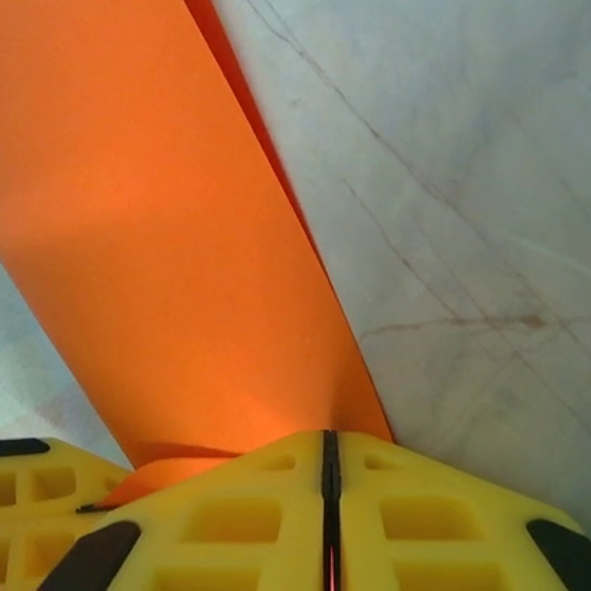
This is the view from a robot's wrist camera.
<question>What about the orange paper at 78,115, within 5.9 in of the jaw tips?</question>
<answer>Yes.</answer>
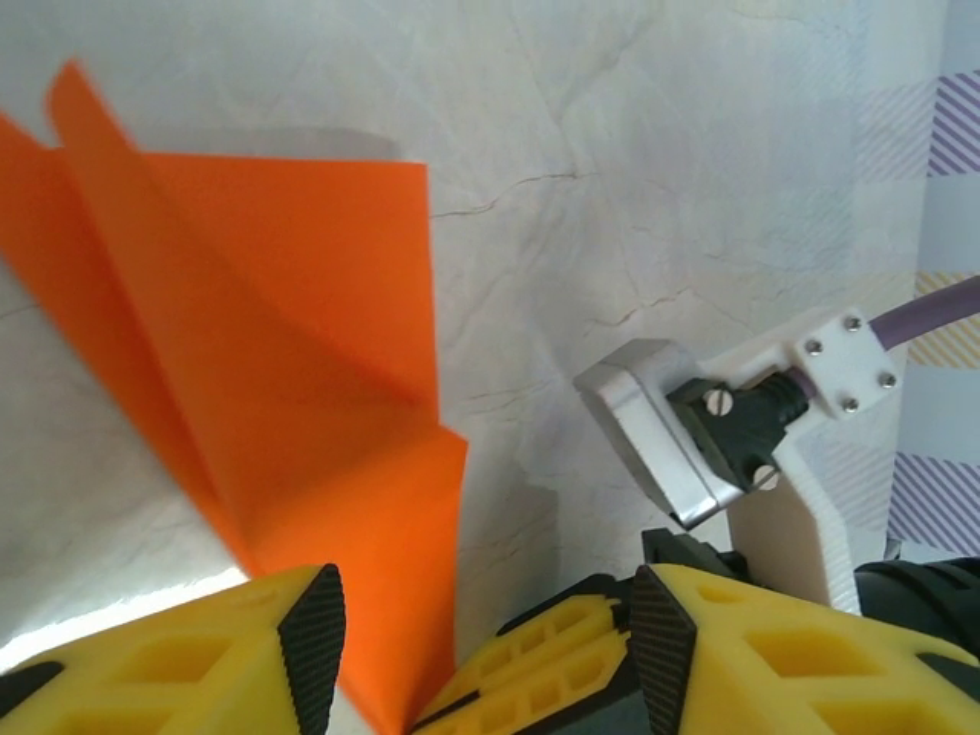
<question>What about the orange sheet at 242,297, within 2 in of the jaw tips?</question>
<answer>No.</answer>
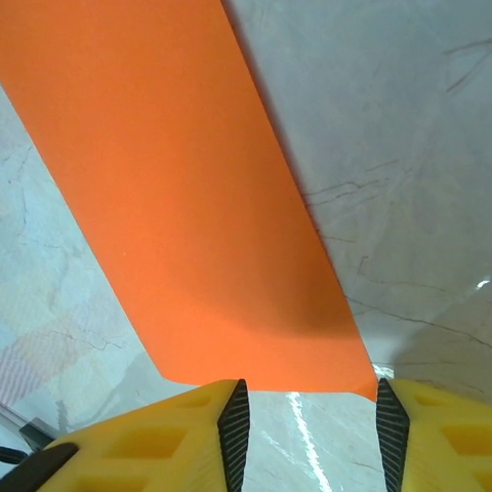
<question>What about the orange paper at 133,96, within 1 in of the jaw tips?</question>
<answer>No.</answer>
